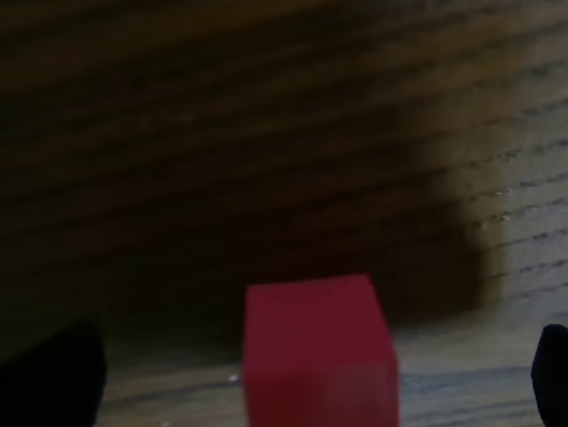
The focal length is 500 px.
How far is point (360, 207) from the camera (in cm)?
10.3
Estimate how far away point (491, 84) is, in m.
0.099
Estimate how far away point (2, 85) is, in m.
0.090
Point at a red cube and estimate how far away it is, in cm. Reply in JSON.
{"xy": [320, 363], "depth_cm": 7.8}
